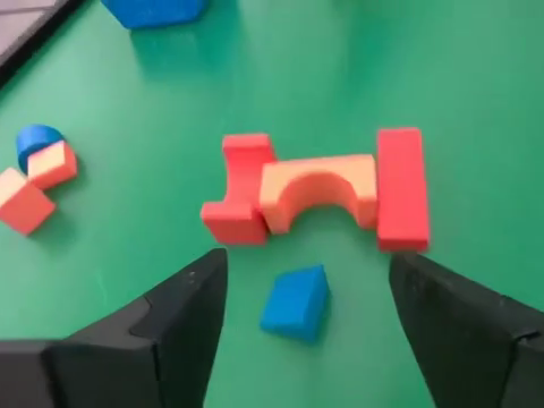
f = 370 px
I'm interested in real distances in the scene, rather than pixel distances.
direct distance point 400,303–point 496,194	13.4 cm
point 423,187 camera depth	19.0 cm
further back: point 271,124 or point 87,277	point 271,124
distance from camera to point 419,104	24.7 cm
depth to point 496,194	19.6 cm
